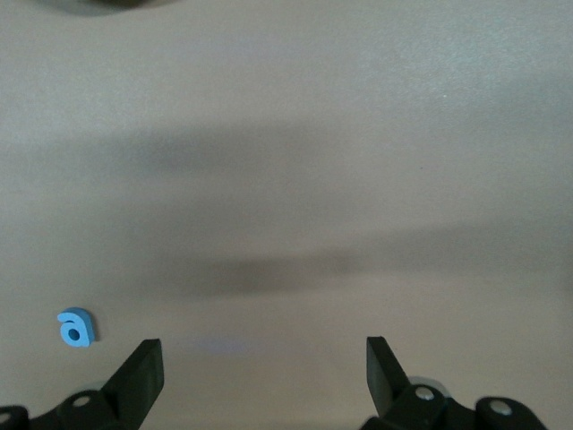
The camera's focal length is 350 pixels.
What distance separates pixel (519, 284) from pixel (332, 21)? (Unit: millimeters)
224 mm
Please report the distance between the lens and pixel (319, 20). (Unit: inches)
8.3 in
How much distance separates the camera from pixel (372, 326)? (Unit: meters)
0.270 m
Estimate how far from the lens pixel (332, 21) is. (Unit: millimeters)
211 mm
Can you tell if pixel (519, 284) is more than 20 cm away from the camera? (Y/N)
Y
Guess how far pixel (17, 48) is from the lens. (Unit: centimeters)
23.0 cm
